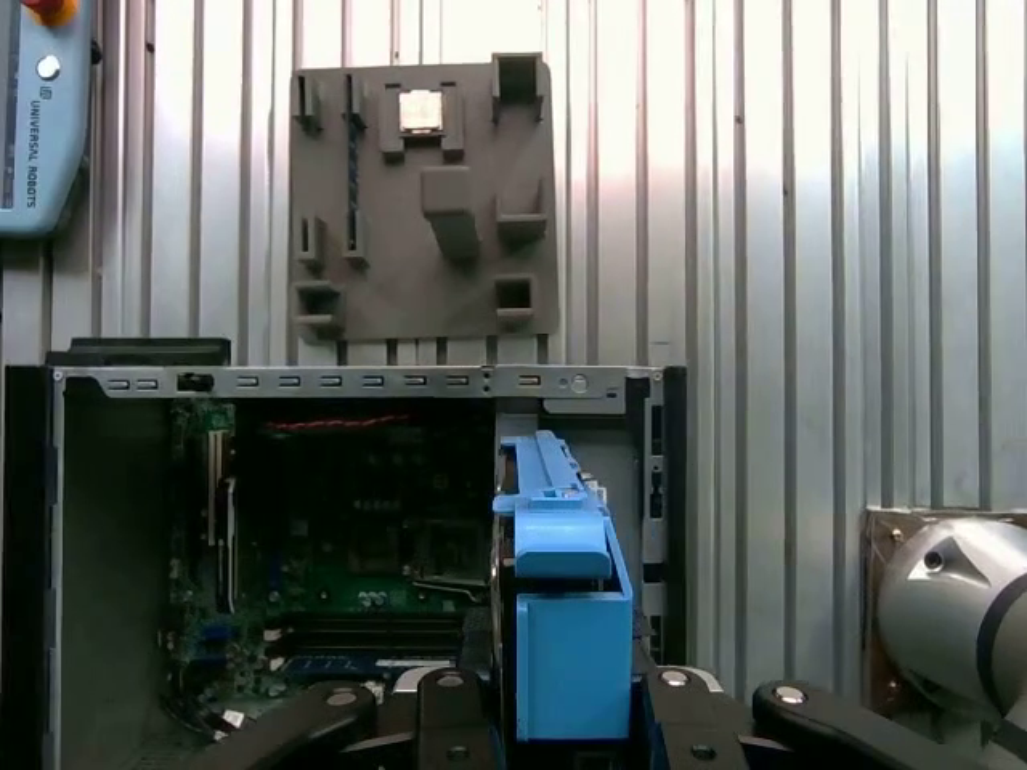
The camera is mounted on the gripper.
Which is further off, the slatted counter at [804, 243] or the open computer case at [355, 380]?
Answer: The slatted counter.
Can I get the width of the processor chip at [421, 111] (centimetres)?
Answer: Approx. 3.2 centimetres.
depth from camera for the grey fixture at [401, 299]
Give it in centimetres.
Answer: Approx. 50.2 centimetres.
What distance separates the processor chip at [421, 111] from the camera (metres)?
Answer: Approx. 0.491 metres.
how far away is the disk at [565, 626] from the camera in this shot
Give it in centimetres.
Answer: Approx. 11.1 centimetres.
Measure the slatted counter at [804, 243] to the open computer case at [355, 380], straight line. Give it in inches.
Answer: Approx. 15.1 inches.
